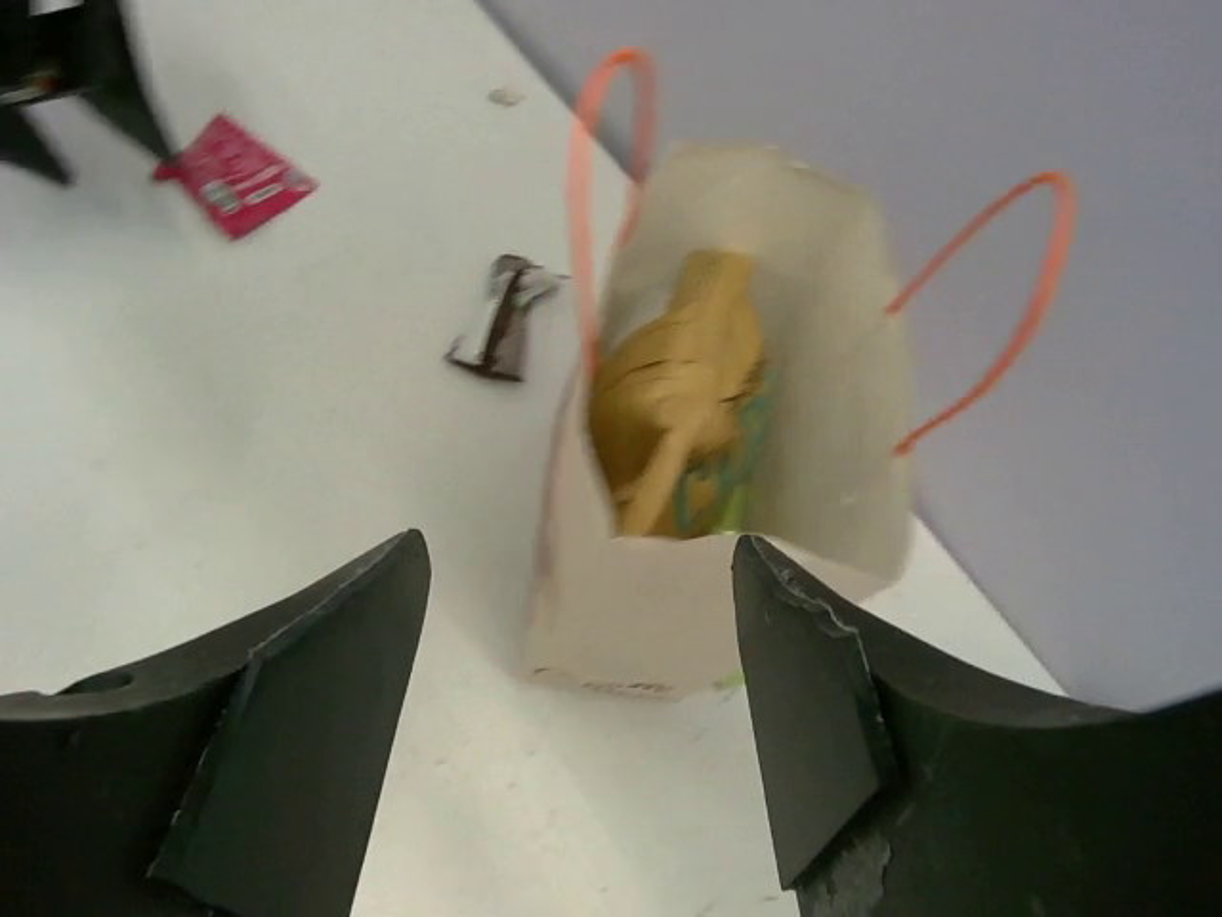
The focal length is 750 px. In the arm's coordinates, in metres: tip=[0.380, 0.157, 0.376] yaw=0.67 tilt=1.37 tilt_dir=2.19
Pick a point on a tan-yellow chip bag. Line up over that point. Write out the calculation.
Tan-yellow chip bag: pixel (669, 402)
Spot straight below the gripper: (465, 758)
Offset right in the picture ≈ 0.061 m
Offset up in the picture ≈ 0.122 m
Picture right, in the arm's axes = (cos(yaw), sin(yaw)) = (cos(0.67), sin(0.67)) = (0.784, 0.621)
Picture up, in the arm's axes = (-sin(yaw), cos(yaw)) = (-0.621, 0.784)
Move = offset right × picture right + offset up × picture up = 0.061 × (0.784, 0.621) + 0.122 × (-0.621, 0.784) = (-0.028, 0.134) m
New position = tip + move = (0.380, 0.157) + (-0.028, 0.134) = (0.352, 0.291) m
Length of the move = √((-0.028)² + 0.134²) = 0.137 m
Lined up before moving (within 0.02 m)? 0.137 ≥ 0.02, so no
